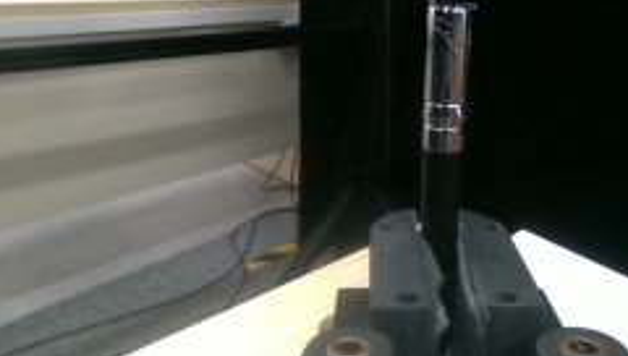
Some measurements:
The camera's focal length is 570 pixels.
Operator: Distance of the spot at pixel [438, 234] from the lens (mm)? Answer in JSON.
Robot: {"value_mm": 93}
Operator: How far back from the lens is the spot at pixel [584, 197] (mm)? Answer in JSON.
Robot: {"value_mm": 1103}
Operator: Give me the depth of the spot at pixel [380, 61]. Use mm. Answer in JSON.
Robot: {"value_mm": 1393}
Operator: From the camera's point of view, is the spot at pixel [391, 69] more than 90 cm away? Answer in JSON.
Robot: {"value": true}
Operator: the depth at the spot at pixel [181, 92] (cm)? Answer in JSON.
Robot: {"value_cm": 154.8}
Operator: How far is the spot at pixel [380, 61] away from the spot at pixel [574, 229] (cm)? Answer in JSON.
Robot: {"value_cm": 60.1}
